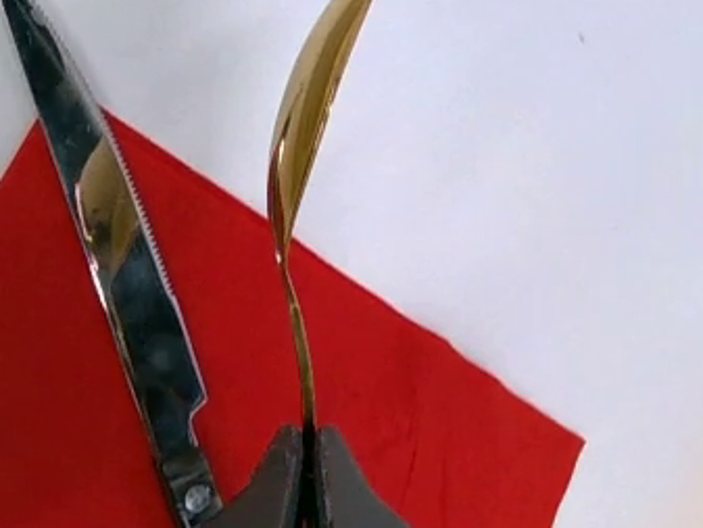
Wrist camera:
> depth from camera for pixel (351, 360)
Maybe 226 millimeters.
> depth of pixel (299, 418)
Maybe 217 millimeters.
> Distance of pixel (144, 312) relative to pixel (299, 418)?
Looks like 52 millimeters.
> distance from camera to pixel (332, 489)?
The camera is 111 millimeters from pixel (332, 489).
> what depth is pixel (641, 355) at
Around 289 millimeters.
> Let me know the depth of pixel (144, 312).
It's about 194 millimeters away.
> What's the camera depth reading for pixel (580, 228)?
274 millimeters.
